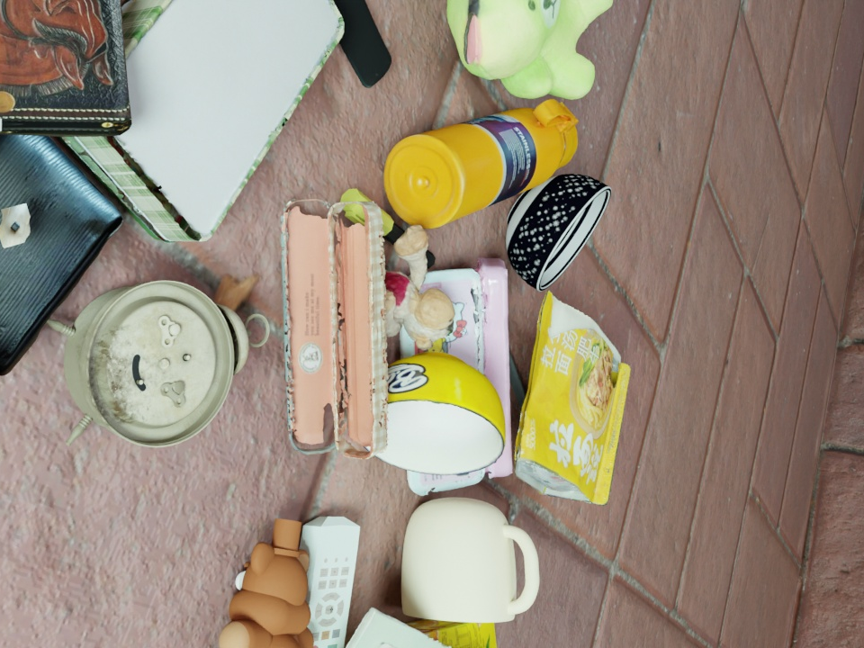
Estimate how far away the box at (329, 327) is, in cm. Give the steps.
Opposite edges: (337, 203), (345, 453)
Physical size parallel to the image plane ~ 17.8 cm
Size in pixels = sqrt((345 - 337)**2 + (453 - 203)**2) = 250 px
Focal length ~ 830 px
Depth = focal length * physical size / size in pixels = 830 * 17.8 / 250 = 59.1 cm
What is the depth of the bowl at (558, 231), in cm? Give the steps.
Opposite edges: (591, 177), (522, 279)
Physical size parallel to the image plane ~ 12.3 cm
Size in pixels = sqrt((591 - 522)**2 + (279 - 177)**2) = 123 px
Depth = focal length * physical size / size in pixels = 830 * 12.3 / 123 = 83.0 cm
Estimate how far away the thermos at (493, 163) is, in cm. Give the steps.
Opposite edges: (385, 191), (578, 140)
Physical size parallel to the image plane ~ 17.6 cm
Size in pixels = sqrt((578 - 385)**2 + (191 - 140)**2) = 200 px
Depth = focal length * physical size / size in pixels = 830 * 17.6 / 200 = 73.0 cm
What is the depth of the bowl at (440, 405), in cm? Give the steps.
Opposite edges: (387, 414), (504, 415)
Physical size parallel to the image plane ~ 9.4 cm
Size in pixels = sqrt((504 - 387)**2 + (415 - 414)**2) = 117 px
Depth = focal length * physical size / size in pixels = 830 * 9.4 / 117 = 66.7 cm
